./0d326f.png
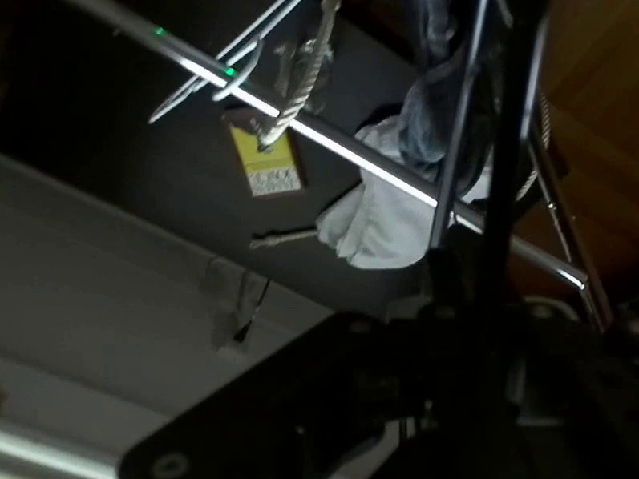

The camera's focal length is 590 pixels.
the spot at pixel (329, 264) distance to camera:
1.3 m
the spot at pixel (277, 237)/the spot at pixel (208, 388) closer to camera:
the spot at pixel (277, 237)
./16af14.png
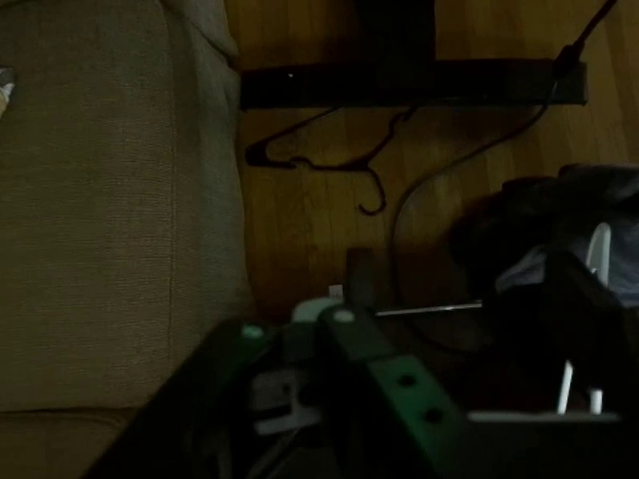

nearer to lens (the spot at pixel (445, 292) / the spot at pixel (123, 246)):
the spot at pixel (123, 246)
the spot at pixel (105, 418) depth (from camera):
0.7 m
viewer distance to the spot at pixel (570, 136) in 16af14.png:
1.1 m
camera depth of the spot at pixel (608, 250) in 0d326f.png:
1.7 m
